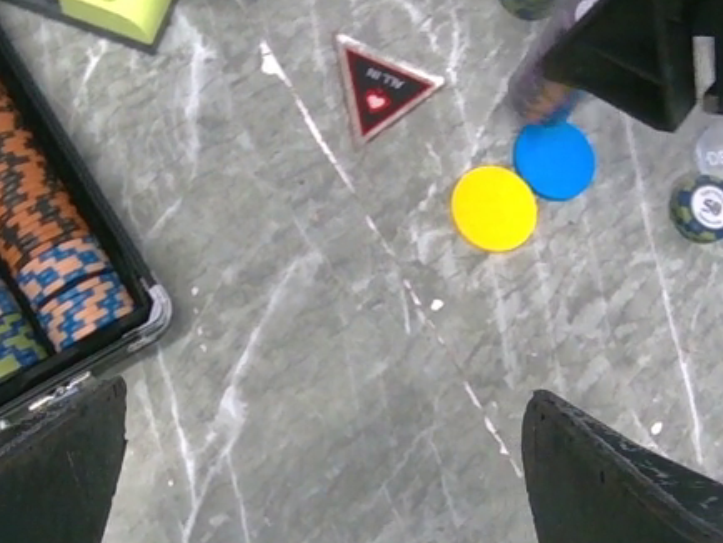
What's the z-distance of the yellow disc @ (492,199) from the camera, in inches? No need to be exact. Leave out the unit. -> 16
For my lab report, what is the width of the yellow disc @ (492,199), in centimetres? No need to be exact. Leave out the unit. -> 5
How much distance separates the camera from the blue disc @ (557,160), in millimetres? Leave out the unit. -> 417
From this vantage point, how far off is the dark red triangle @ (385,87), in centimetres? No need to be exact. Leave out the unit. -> 41
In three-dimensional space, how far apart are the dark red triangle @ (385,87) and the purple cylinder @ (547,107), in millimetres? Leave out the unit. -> 90
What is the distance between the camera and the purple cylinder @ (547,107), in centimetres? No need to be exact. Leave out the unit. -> 39
